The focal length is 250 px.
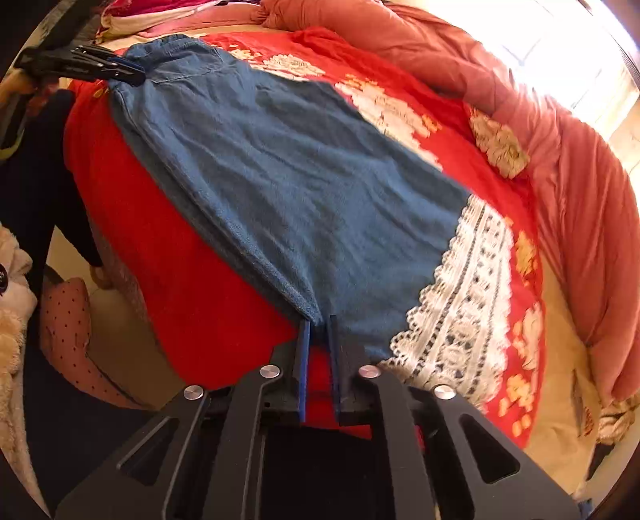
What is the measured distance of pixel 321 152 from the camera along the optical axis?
0.168 meters

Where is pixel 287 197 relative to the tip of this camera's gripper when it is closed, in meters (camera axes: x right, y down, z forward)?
(-0.019, -0.075, 0.010)

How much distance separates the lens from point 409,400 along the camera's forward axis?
0.213 feet

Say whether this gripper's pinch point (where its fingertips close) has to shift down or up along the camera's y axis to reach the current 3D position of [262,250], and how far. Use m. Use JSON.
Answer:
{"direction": "up", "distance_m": 0.043}

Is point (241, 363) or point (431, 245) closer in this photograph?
point (241, 363)

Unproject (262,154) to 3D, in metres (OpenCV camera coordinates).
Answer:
(-0.038, -0.074, 0.153)

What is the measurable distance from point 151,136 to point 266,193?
0.107 metres

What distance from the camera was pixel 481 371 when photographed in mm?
110

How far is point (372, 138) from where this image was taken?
194mm

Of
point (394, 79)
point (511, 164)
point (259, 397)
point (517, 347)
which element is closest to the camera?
point (259, 397)

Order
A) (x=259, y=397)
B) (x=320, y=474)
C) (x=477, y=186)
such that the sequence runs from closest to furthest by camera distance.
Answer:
(x=259, y=397)
(x=320, y=474)
(x=477, y=186)

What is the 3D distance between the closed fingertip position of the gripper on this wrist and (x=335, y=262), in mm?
38

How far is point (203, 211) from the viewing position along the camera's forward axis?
0.398 feet

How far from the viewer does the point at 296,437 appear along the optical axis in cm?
10.7

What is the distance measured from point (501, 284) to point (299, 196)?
0.169 metres

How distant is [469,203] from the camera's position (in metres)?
0.198

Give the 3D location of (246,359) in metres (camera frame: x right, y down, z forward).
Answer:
(-0.039, 0.052, 0.122)

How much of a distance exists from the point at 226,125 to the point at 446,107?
1.688 feet

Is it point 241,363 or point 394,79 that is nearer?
point 241,363

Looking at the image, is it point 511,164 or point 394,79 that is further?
point 394,79

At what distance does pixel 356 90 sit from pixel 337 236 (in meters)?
0.358

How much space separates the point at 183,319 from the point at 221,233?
63mm

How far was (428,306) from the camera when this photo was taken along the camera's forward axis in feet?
0.445

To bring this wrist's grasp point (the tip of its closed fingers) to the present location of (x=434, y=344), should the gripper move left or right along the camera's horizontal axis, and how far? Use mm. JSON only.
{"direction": "right", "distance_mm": 63}

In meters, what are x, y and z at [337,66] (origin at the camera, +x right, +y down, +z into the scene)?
(0.045, -0.445, 0.422)

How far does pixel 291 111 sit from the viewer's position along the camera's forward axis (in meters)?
0.190

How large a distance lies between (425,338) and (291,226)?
0.096 metres
